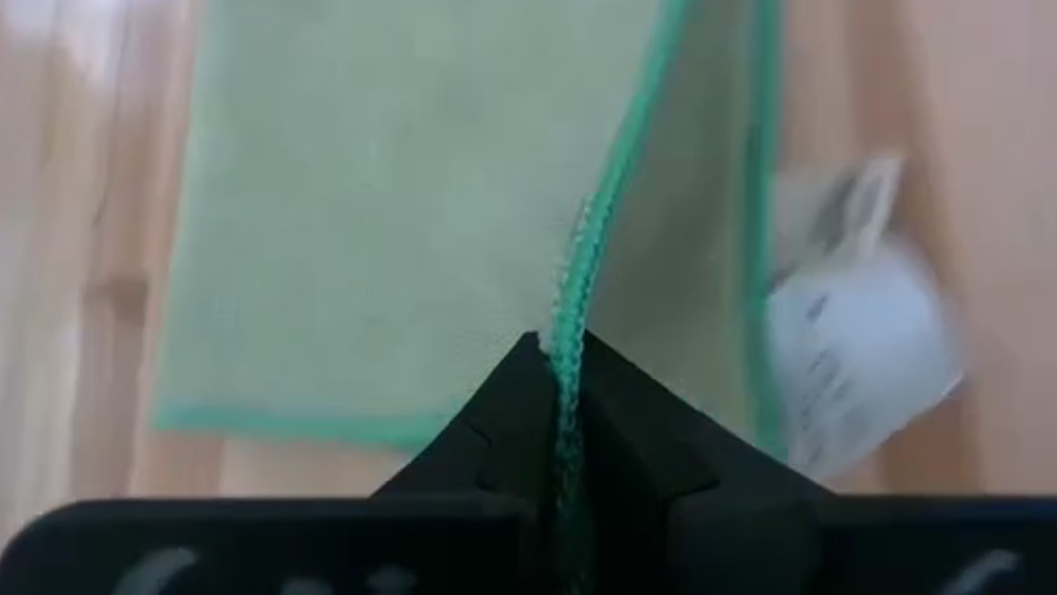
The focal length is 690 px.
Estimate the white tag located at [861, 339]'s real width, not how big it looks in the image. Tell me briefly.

I'd put it at 1.3 in.

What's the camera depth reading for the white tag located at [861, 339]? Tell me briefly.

Its depth is about 5.2 in.

